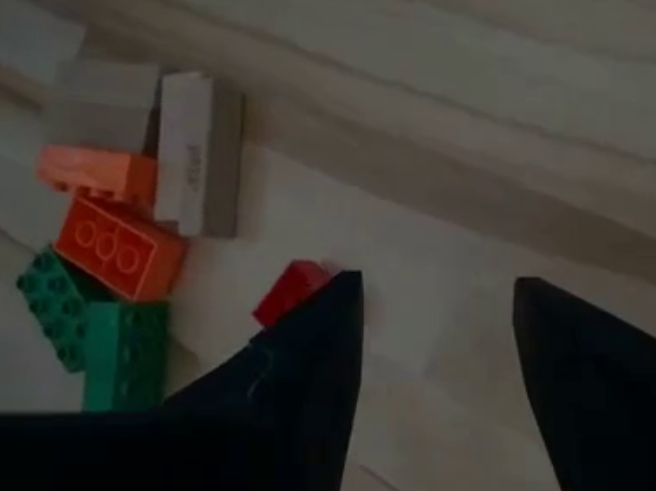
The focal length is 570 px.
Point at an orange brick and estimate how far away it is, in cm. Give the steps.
Pixel: (126, 251)
Opposite edges: (102, 281), (135, 218)
Size in the image = √((135 − 102)² + (281 − 218)²) = 71 px
True size ≈ 3.7 cm
Depth = focal length × true size ÷ size in the image = 570 × 3.7 ÷ 71 = 29.7 cm
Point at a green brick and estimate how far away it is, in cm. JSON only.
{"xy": [129, 326], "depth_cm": 26.9}
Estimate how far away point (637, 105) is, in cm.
22.4
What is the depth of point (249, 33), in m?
0.295
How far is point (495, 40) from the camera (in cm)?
24.8
